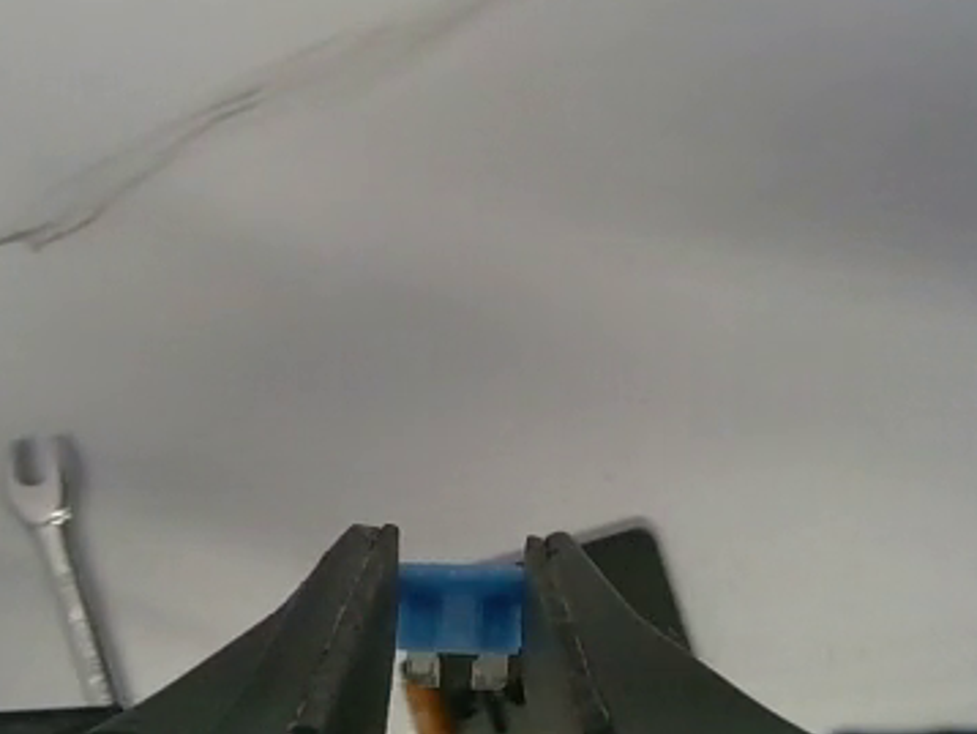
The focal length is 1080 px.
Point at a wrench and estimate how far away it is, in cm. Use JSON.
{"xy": [39, 492], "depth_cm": 33.5}
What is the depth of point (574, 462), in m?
0.270
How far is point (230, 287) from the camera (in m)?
0.308
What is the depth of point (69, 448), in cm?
33.4
